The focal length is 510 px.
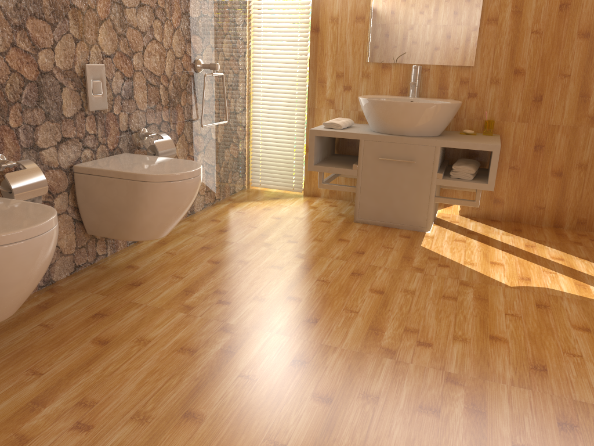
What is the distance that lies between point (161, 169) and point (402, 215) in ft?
5.20

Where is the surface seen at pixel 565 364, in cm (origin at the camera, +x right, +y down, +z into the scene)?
(95, 50, 181)

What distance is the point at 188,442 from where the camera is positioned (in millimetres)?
1380

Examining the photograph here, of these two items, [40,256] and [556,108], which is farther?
[556,108]

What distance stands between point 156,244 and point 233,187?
1.10 m

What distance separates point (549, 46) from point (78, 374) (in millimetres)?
3078

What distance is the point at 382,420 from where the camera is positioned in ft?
4.90

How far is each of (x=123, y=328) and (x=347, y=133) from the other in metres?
1.83

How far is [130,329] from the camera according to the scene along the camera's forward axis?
6.34ft

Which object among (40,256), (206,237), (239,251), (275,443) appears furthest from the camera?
(206,237)

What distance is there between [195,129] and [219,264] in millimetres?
1026

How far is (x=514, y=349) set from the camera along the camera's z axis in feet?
6.22

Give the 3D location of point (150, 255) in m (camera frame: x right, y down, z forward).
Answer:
(-0.75, 0.17, 2.64)

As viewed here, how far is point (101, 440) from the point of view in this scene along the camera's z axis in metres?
1.38

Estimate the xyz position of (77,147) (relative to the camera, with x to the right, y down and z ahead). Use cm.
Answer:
(-97, -33, 227)

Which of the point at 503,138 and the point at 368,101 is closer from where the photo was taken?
the point at 368,101

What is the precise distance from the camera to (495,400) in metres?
1.61

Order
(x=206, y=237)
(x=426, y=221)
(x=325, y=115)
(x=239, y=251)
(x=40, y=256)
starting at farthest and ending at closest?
(x=325, y=115), (x=426, y=221), (x=206, y=237), (x=239, y=251), (x=40, y=256)

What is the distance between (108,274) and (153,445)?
3.93 ft

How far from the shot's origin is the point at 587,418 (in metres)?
1.54

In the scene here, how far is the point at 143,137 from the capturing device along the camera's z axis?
2.68 metres

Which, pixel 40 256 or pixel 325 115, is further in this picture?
pixel 325 115

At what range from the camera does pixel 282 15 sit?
3627 millimetres
